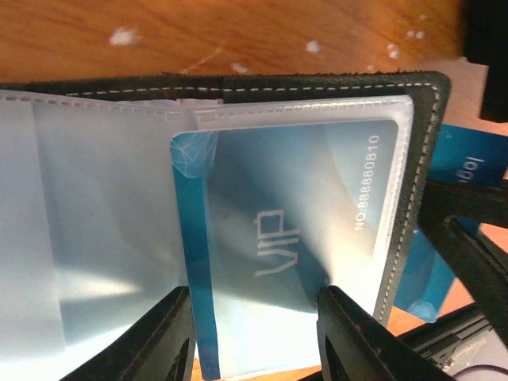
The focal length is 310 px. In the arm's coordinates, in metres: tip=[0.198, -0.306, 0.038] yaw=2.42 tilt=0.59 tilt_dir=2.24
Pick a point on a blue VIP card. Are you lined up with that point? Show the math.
Blue VIP card: at (278, 238)
Spot straight below the gripper: (255, 305)
Gap right in the image ≈ 0.007 m
Gap up in the image ≈ 0.024 m
Image right, in the arm's axes = (cos(yaw), sin(yaw)) = (cos(2.42), sin(2.42)) = (-0.751, 0.661)
Image up, in the arm's axes = (-sin(yaw), cos(yaw)) = (-0.661, -0.751)
Move = gap right · image right + gap up · image up = 0.007 · (-0.751, 0.661) + 0.024 · (-0.661, -0.751) = (-0.021, -0.013) m
New position = tip + move = (0.198, -0.306) + (-0.021, -0.013) = (0.177, -0.319) m
Distance to move = √((-0.021)² + (-0.013)²) = 0.025 m
Lined up (within 0.02 m)? 0.025 ≥ 0.02, so no
